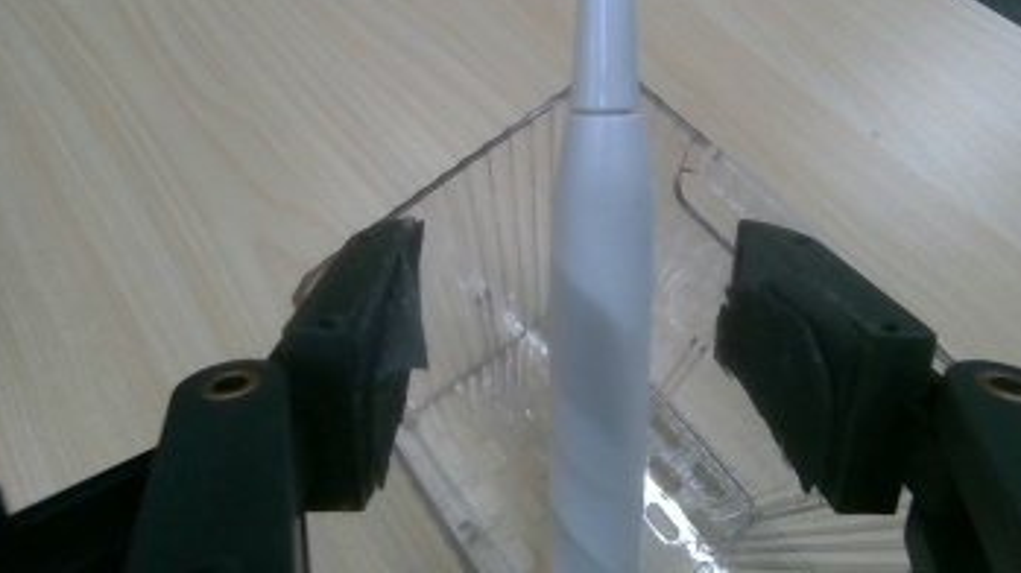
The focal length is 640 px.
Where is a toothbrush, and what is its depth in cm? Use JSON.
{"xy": [601, 209], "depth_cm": 13.2}
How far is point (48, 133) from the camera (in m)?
0.28
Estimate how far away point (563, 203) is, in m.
0.14
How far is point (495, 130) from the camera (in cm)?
28.2
